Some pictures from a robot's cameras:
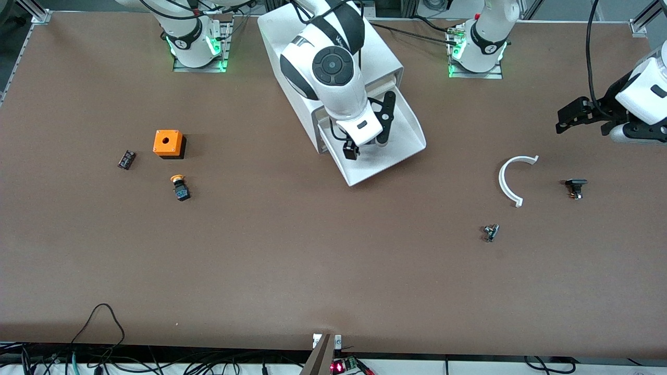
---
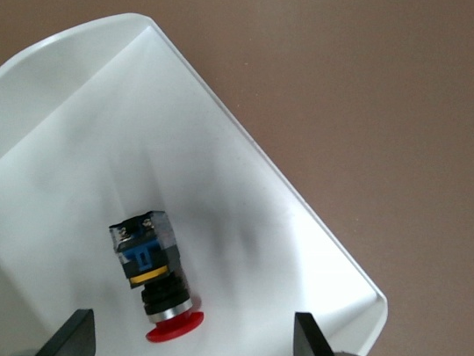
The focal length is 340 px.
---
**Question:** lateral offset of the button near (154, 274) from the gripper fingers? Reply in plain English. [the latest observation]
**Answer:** Lining my fingers up with the button near (154, 274) takes a sideways move of 28mm left.

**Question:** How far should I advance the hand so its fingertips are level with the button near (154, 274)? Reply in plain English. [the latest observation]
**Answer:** Along where the gripper points, the separation between its tips and the button near (154, 274) is 40mm.

